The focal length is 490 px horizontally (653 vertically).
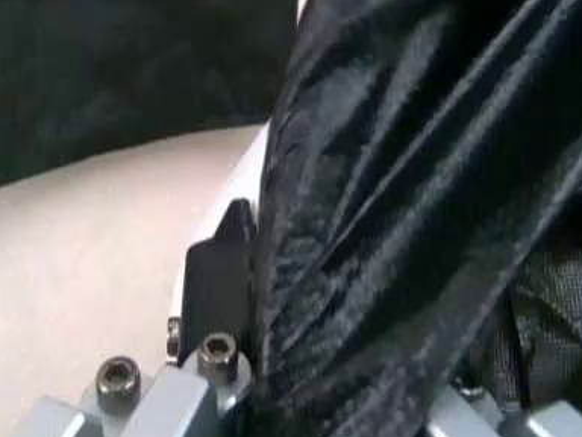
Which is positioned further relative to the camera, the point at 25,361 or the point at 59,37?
the point at 25,361

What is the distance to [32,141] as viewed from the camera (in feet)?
1.219

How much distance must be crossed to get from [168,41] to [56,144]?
0.115m

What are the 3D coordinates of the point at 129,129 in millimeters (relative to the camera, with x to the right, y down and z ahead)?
(-142, -59, 421)

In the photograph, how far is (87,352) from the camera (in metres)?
0.505

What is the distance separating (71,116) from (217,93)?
0.438ft

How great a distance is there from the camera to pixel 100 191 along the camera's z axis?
45.1 centimetres

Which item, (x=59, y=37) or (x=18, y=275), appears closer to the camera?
(x=59, y=37)

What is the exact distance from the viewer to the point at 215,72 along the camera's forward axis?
446 mm

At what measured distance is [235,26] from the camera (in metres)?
0.440

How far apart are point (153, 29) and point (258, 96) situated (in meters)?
0.117

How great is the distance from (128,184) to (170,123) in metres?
0.067

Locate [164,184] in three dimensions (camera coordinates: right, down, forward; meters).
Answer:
(-0.127, -0.026, 0.486)

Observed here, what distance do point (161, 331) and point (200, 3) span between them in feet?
0.912

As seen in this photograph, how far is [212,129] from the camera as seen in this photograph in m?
0.467

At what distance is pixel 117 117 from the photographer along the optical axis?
0.410 meters

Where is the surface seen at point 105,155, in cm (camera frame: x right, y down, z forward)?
(-17.3, -4.5, 44.1)

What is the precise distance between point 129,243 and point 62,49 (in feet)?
0.568

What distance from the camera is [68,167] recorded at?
16.74 inches

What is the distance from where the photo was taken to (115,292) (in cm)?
49.8
